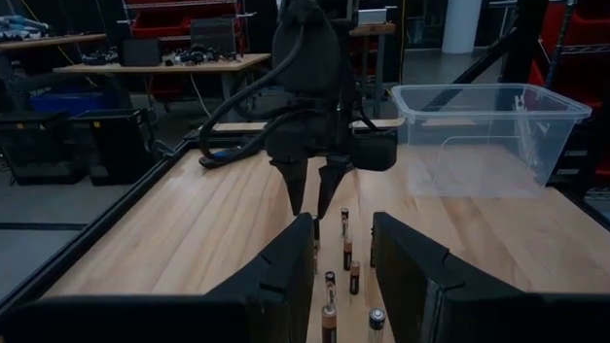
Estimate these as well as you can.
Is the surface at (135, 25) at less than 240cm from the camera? no
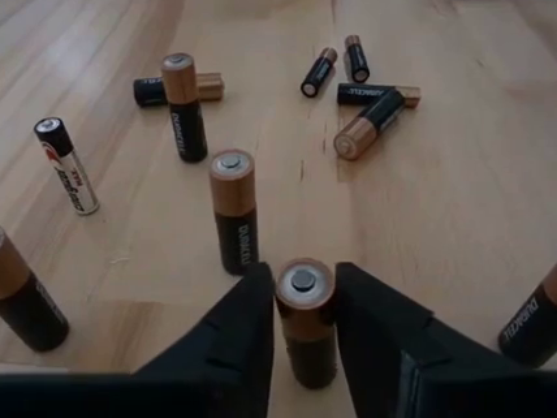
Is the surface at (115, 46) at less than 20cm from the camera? no
